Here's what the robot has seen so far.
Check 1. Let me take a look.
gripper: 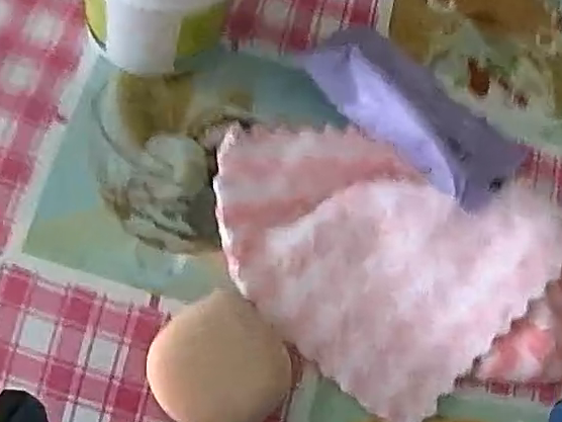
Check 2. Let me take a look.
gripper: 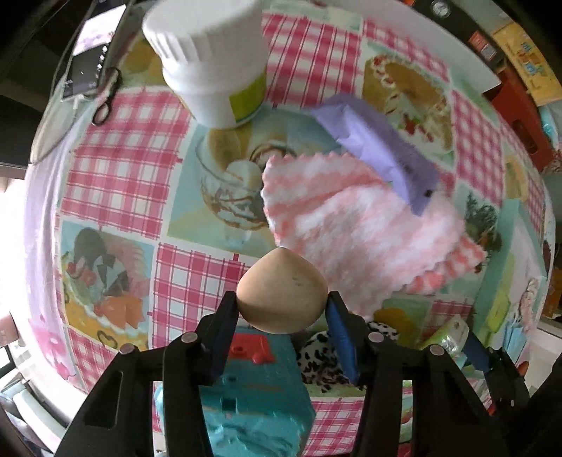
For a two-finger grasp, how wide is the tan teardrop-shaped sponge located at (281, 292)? 46mm
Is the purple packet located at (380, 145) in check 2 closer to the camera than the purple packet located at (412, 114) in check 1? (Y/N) Y
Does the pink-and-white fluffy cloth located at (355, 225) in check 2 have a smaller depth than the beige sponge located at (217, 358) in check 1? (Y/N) Y
